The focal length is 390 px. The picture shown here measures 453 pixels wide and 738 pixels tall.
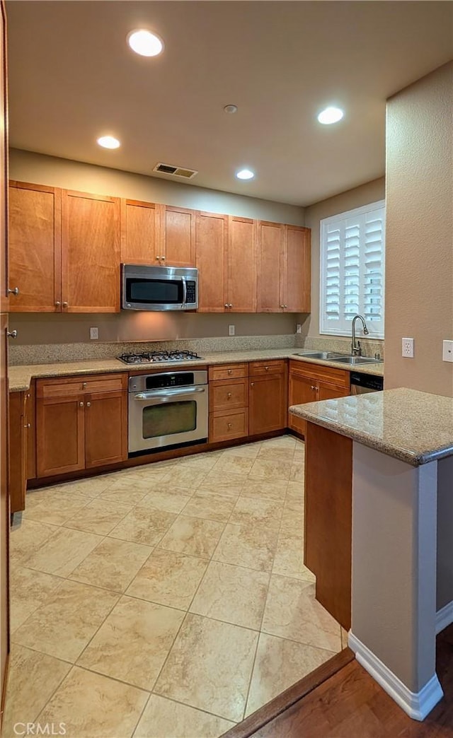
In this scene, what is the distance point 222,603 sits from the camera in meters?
1.83

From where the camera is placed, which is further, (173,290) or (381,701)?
(173,290)

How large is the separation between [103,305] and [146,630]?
262 cm

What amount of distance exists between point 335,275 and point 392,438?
132 inches

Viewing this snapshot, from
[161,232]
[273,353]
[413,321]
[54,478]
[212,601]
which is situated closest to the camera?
[212,601]

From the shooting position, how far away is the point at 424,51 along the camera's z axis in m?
1.95

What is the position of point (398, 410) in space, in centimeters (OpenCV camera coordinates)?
(76, 18, 170)

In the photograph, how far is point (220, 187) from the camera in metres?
4.08

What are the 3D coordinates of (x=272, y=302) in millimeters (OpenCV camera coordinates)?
(526, -763, 4449)

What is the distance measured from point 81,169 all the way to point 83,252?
782mm

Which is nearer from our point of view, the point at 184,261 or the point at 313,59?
the point at 313,59

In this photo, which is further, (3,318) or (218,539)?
(218,539)

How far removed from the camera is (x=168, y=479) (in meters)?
3.23

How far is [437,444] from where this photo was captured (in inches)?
49.1

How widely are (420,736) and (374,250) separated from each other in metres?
3.61

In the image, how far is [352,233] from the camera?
4090 mm

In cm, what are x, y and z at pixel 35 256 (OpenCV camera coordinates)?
(-156, -92, 317)

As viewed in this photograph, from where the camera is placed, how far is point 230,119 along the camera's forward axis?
2.65 metres

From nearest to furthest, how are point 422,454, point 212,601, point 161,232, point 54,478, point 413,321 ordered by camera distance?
point 422,454 < point 212,601 < point 413,321 < point 54,478 < point 161,232

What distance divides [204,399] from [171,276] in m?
1.22

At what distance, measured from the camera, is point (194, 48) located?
1.95 metres

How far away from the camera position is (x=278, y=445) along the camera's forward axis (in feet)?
13.3

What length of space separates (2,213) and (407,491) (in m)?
1.59
